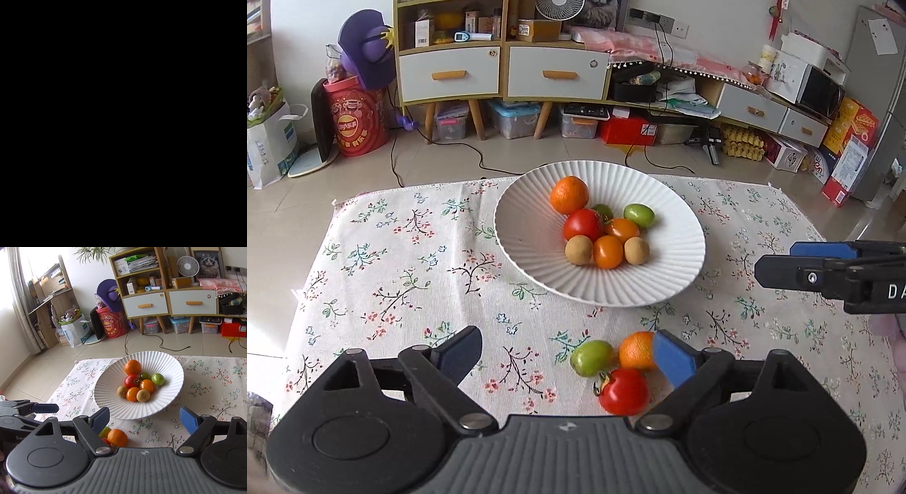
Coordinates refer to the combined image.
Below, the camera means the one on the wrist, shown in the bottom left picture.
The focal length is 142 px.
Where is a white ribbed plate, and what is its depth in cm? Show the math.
Location: (165, 368)
Edge pixels: (95, 401), (183, 369)
Apparent span = √((183 - 95)² + (401 - 369)²) = 94 px
Physical span ≈ 20.0 cm
Depth = focal length × physical span / apparent span = 142 × 20.0 / 94 = 30.2 cm
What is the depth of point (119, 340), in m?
1.315
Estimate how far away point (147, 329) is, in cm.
123.7
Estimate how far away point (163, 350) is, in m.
1.028
